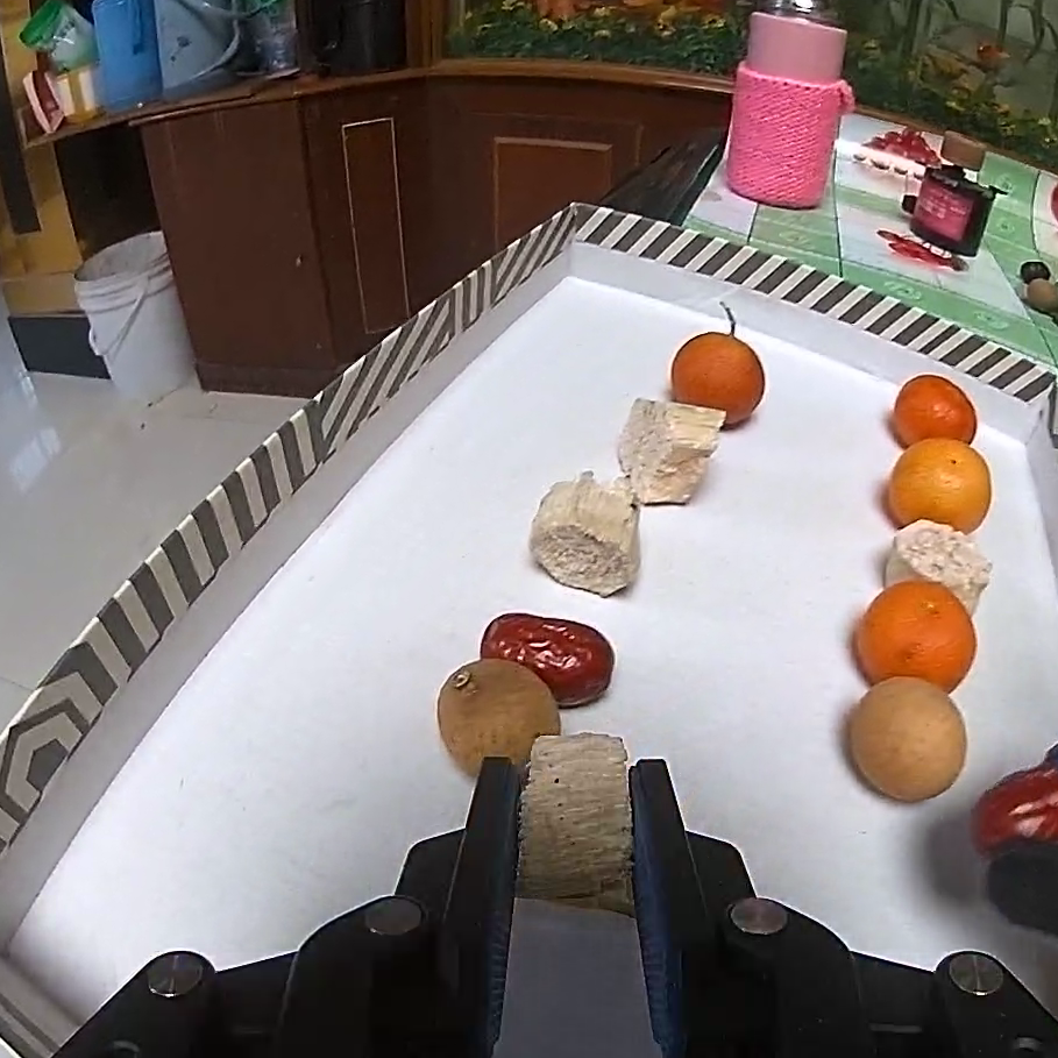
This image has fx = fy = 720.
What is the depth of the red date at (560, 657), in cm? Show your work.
Real span ≈ 2.8 cm
Edge pixels: (498, 617), (607, 687)
Apparent span = sqrt((607 - 498)^2 + (687 - 617)^2) = 130 px
Distance = focal length * real span / apparent span = 720 * 2.8 / 130 = 15.5 cm
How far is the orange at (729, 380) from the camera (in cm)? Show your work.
Real span ≈ 3.2 cm
Edge pixels: (676, 351), (762, 398)
Apparent span = sqrt((762 - 676)^2 + (398 - 351)^2) = 98 px
Distance = focal length * real span / apparent span = 720 * 3.2 / 98 = 23.5 cm
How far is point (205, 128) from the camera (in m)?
1.03
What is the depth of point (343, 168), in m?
1.14
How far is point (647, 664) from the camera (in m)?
0.17
